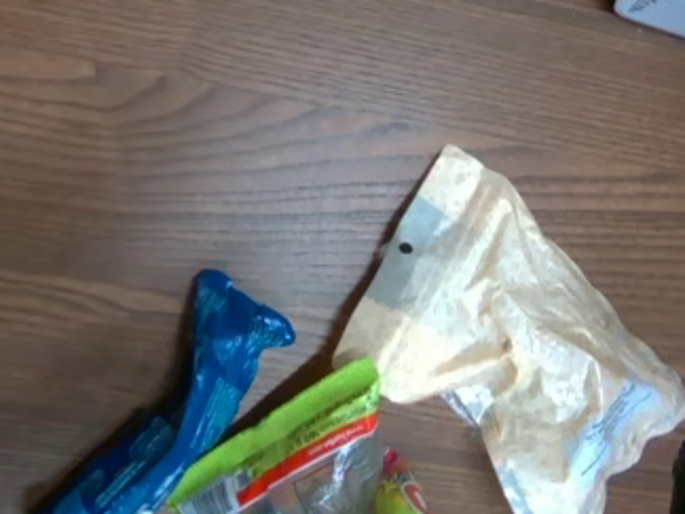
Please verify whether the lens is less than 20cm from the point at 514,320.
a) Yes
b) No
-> b
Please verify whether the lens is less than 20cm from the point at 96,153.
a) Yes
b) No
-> b
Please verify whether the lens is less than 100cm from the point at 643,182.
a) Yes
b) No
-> a
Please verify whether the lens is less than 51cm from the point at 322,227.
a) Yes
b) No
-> a
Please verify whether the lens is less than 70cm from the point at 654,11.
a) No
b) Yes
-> b
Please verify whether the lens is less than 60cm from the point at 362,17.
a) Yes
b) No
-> a
